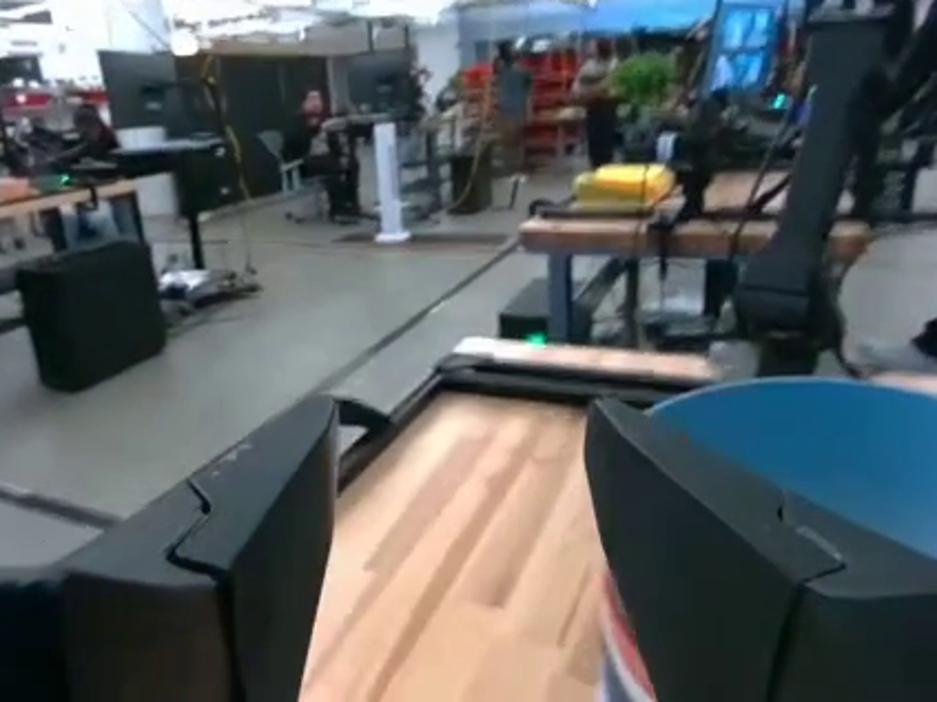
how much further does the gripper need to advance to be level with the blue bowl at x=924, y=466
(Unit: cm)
14.6
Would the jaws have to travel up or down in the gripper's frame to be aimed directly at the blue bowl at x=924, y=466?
down
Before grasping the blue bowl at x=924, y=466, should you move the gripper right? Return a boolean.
True
